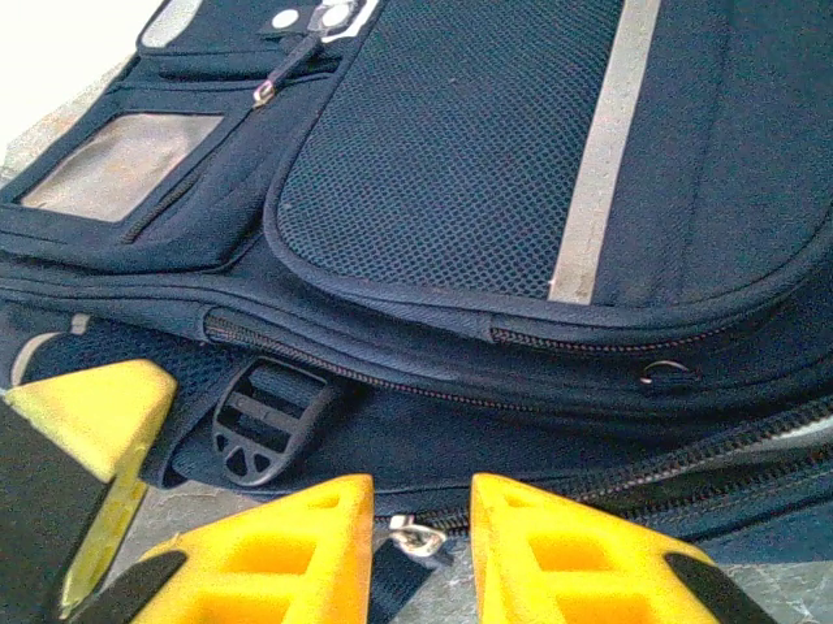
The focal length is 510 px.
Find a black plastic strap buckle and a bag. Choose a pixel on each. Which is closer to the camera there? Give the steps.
Black plastic strap buckle: at (262, 425), depth: about 16.0 cm
Bag: at (622, 295), depth: about 11.7 cm
Depths: 11.7 < 16.0
Answer: bag
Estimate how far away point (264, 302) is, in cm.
15.7
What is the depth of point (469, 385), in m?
0.14
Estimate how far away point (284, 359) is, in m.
0.16
